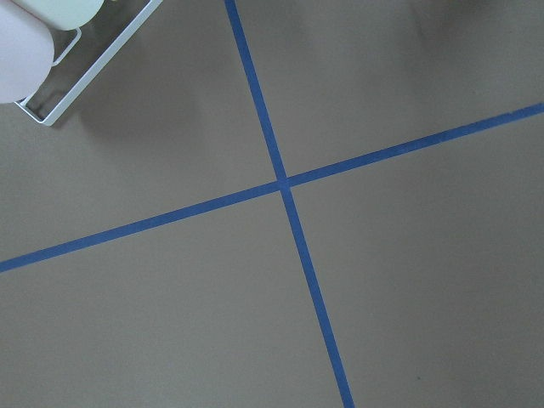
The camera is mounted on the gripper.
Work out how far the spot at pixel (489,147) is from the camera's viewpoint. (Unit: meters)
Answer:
0.384 meters
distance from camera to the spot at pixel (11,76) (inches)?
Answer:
11.3 inches
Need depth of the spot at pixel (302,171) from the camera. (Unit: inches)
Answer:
15.1 inches
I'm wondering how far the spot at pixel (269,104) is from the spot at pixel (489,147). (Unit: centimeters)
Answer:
21.7 centimeters
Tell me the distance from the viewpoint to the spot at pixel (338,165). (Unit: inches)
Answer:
15.1 inches
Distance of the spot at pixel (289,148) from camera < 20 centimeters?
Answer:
No
